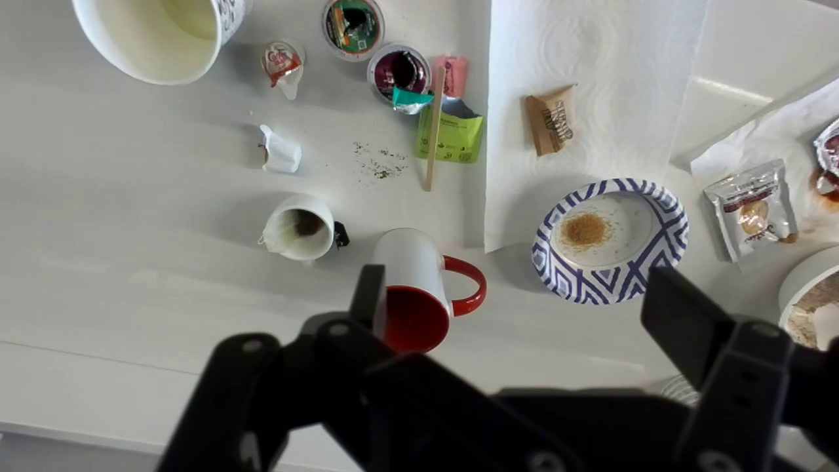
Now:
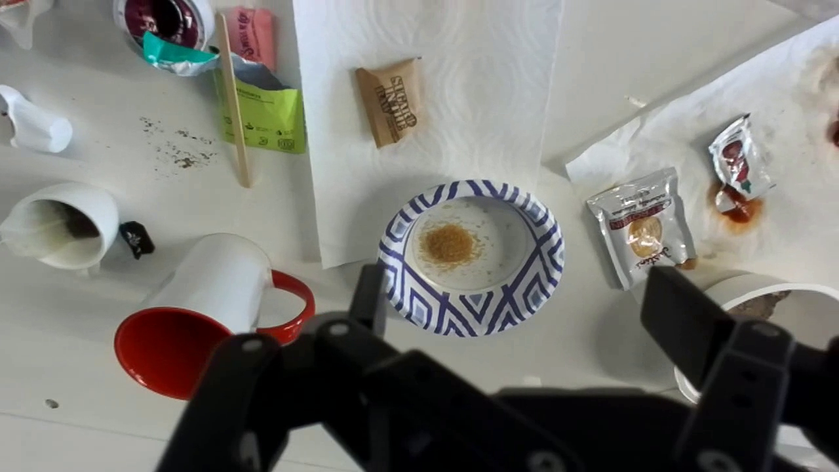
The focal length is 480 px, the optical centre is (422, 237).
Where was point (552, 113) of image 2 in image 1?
[680, 120]
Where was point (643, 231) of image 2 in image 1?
[752, 213]
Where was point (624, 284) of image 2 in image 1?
[732, 257]
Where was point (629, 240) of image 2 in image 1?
[740, 220]
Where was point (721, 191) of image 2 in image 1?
[822, 177]
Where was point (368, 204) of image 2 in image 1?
[523, 200]
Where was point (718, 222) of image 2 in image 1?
[818, 202]
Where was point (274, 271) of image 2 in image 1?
[445, 256]
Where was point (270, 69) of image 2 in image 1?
[463, 101]
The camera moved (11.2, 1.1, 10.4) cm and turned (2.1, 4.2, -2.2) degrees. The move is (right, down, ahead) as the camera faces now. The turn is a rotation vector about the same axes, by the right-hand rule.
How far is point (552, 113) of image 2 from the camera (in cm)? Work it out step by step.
Same point in image 1: (680, 120)
Lens distortion: small
With the camera's turn undone = (680, 120) rotated by (-2.1, -4.2, 2.2) degrees = (638, 151)
Parallax in x = 638 - 552 = 86 px
Pixels from centre = 638 - 422 = 216 px
Depth = (focal length * move right - pixels from centre * move ahead) / parallax = (480 * 11.2 - 216 * 10.4) / 86 = (5376 - 2246.4) / 86 = 3129.6 / 86 = 36.4 cm
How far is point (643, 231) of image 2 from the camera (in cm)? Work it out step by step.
Same point in image 1: (752, 213)
Lens distortion: small
With the camera's turn undone = (752, 213) rotated by (-2.1, -4.2, 2.2) degrees = (703, 243)
Parallax in x = 703 - 643 = 60 px
Pixels from centre = 703 - 422 = 281 px
Depth = (focal length * move right - pixels from centre * move ahead) / parallax = (480 * 11.2 - 281 * 10.4) / 60 = (5376 - 2922.4) / 60 = 2453.6 / 60 = 40.9 cm
